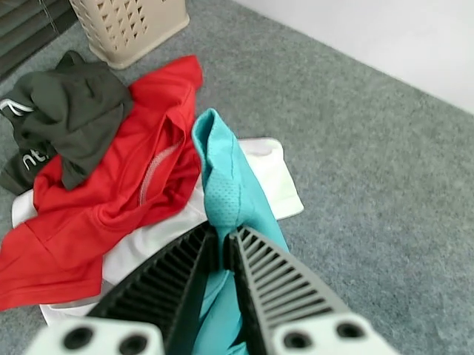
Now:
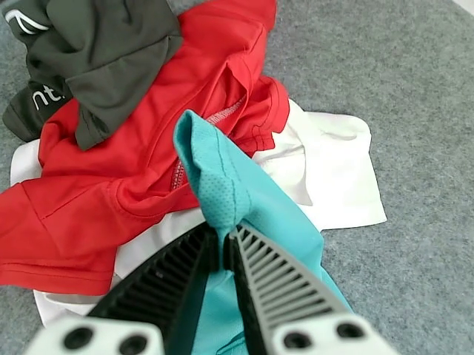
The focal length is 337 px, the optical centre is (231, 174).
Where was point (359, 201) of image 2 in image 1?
[284, 198]
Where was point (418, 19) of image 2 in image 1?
[308, 64]
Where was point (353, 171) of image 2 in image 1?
[276, 177]
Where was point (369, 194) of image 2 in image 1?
[290, 191]
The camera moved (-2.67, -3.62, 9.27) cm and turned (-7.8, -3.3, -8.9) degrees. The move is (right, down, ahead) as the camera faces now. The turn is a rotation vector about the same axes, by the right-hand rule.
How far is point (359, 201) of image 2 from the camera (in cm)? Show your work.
In image 1: (284, 198)
Lens distortion: small
Without the rotation = (284, 198) rotated by (7.8, 3.3, 8.9) degrees = (303, 162)
Shift in x = 303 - 359 = -56 px
Pixels from centre = 303 - 231 = 72 px
Depth = (focal length * move right - pixels from centre * move ahead) / shift = (337 * (-2.67) - 72 * 9.27) / (-56) = (-899.79 - 667.44) / (-56) = -1567.23 / (-56) = 28.0 cm
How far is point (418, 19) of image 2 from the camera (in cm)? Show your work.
In image 1: (308, 64)
Lens distortion: small
Without the rotation = (308, 64) rotated by (7.8, 3.3, 8.9) degrees = (355, 24)
Shift in x = 355 - 418 = -63 px
Pixels from centre = 355 - 231 = 124 px
Depth = (focal length * move right - pixels from centre * move ahead) / shift = (337 * (-2.67) - 124 * 9.27) / (-63) = (-899.79 - 1149.48) / (-63) = -2049.27 / (-63) = 32.5 cm
